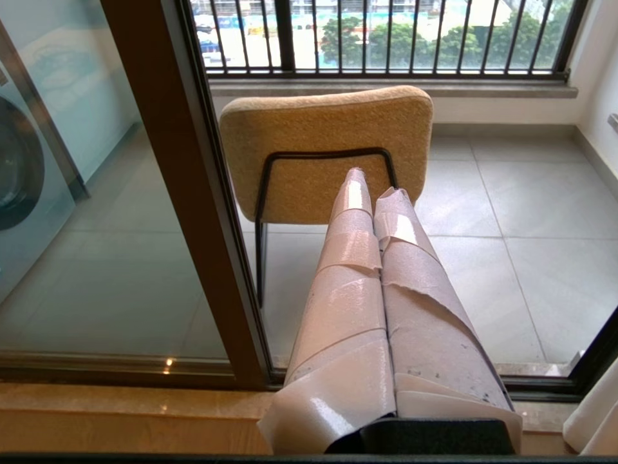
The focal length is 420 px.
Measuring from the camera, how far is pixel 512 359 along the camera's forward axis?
138.4cm

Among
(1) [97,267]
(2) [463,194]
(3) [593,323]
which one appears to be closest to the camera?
(1) [97,267]

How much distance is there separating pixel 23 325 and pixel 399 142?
122.7 cm

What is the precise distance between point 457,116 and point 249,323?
1861 mm

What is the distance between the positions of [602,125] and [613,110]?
0.329ft

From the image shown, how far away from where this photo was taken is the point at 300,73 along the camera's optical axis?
2.521m

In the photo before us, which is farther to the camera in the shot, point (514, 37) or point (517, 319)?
point (514, 37)

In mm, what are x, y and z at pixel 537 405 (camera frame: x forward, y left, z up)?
(1237, -707, -536)

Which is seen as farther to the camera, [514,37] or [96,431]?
[514,37]

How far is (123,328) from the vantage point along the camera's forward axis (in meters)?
1.235

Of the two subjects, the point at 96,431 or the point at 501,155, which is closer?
the point at 96,431

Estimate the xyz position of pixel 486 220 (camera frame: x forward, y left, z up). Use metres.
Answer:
(1.909, -0.832, 0.052)

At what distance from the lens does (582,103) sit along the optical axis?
2.222 metres

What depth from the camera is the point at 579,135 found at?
227.7 cm

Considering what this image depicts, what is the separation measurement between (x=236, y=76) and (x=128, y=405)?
1.895 metres

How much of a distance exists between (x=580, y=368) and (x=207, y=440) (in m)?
1.128

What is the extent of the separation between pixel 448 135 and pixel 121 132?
6.802 feet

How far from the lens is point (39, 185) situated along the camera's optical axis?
86.9cm

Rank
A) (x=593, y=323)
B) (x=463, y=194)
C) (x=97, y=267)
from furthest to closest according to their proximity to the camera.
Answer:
(x=463, y=194), (x=593, y=323), (x=97, y=267)

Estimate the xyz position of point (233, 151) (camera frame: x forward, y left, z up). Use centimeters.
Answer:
(114.5, 20.1, 21.4)

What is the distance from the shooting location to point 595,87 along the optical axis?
83.99 inches

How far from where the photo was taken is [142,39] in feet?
2.038

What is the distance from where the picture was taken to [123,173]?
0.827m
